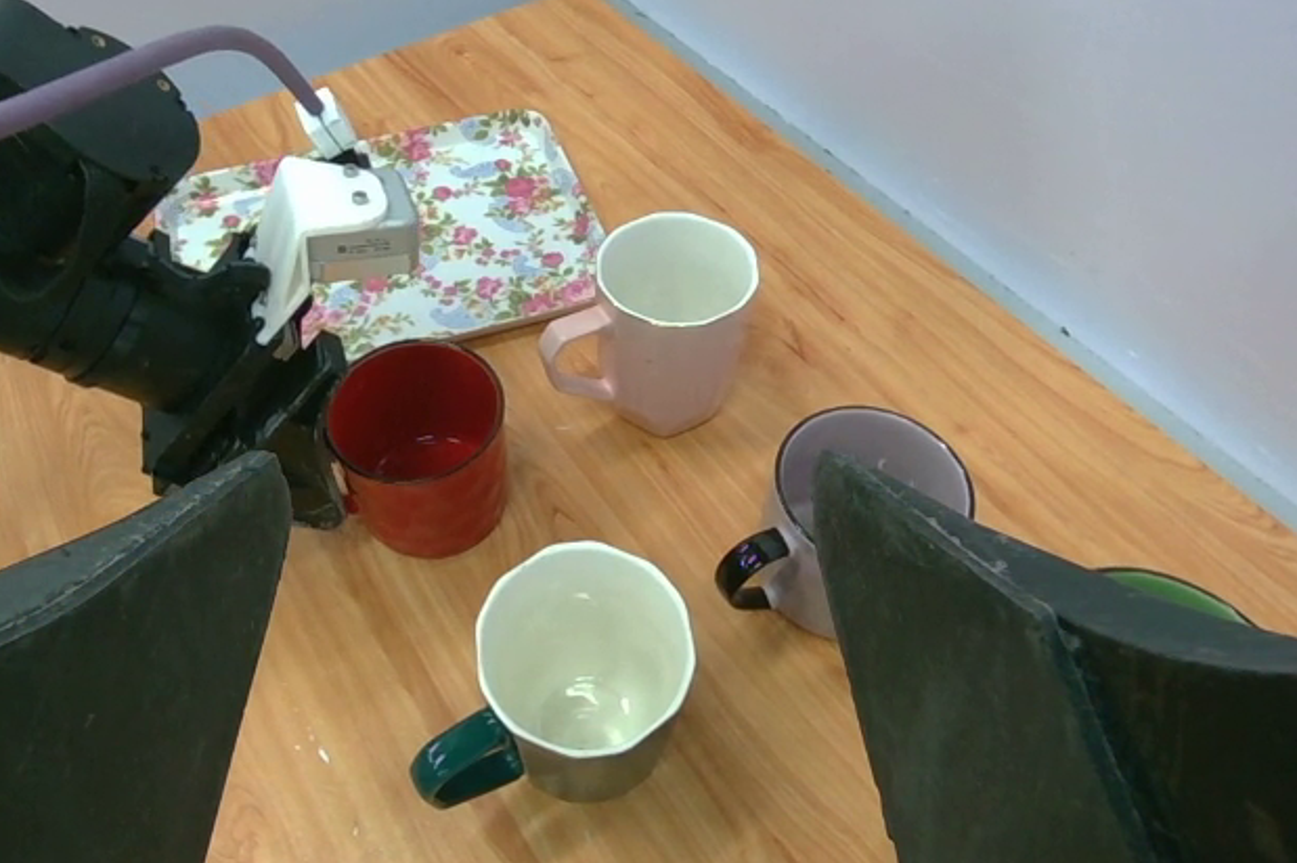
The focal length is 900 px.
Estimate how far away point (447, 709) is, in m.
0.435
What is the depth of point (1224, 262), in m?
0.485
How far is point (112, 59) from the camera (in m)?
0.258
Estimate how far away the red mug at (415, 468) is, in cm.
46.7
